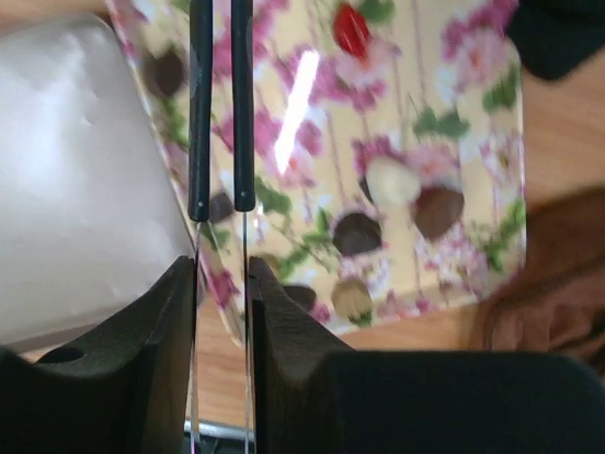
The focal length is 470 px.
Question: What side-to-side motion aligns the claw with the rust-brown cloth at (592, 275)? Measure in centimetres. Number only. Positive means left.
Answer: -23.3

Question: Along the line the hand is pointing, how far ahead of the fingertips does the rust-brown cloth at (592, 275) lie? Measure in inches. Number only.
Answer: 3.2

